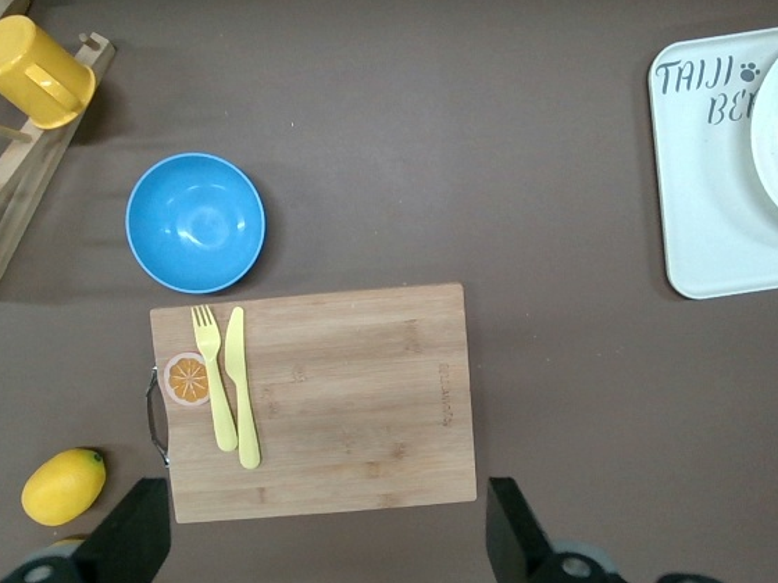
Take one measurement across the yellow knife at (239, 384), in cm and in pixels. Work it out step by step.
Real size ≈ 16.3 cm
Edges: (231, 316), (249, 467)
Size in the image = √((249 − 231)² + (467 − 316)²) = 152 px
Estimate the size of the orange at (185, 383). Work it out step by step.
Real size ≈ 5.5 cm
Edges: (185, 353), (185, 404)
Size in the image = 404 − 353 = 51 px
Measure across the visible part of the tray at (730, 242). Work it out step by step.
Real size ≈ 26.7 cm
Edges: (723, 37), (748, 291)
Size in the image = √((748 − 723)² + (291 − 37)²) = 255 px
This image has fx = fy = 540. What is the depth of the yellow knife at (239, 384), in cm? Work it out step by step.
Distance from the camera = focal length × real size ÷ size in the image = 540 × 16.3 ÷ 152 = 57.9 cm
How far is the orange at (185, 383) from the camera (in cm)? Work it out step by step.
Distance from the camera = focal length × real size ÷ size in the image = 540 × 5.5 ÷ 51 = 58.2 cm
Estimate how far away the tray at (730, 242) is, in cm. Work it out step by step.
Distance from the camera = focal length × real size ÷ size in the image = 540 × 26.7 ÷ 255 = 56.5 cm
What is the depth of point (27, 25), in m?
0.446
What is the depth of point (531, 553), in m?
0.113
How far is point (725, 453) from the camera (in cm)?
58.5
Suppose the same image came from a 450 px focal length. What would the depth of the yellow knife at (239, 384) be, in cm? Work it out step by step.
Distance from the camera = focal length × real size ÷ size in the image = 450 × 16.3 ÷ 152 = 48.3 cm
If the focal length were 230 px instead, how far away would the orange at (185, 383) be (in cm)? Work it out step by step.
Distance from the camera = focal length × real size ÷ size in the image = 230 × 5.5 ÷ 51 = 24.8 cm
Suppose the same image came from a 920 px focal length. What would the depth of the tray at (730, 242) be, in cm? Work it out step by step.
Distance from the camera = focal length × real size ÷ size in the image = 920 × 26.7 ÷ 255 = 96.3 cm
